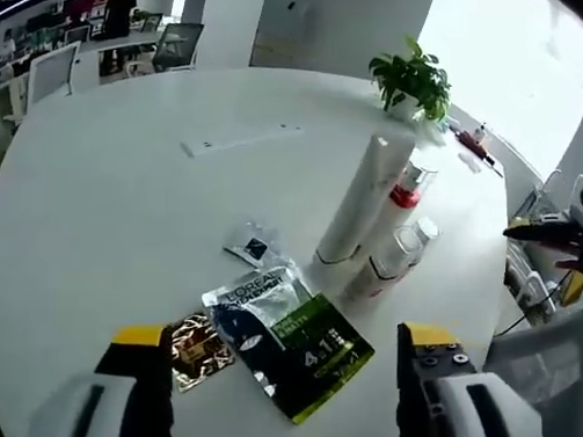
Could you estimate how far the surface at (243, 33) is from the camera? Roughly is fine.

Approximately 2.2 m

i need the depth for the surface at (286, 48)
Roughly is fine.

Approximately 2.7 m

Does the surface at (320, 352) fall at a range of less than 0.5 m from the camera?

Yes

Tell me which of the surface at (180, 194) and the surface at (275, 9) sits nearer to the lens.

The surface at (180, 194)

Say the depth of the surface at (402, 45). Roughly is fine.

Approximately 1.8 m

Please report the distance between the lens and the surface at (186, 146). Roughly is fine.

Approximately 0.4 m

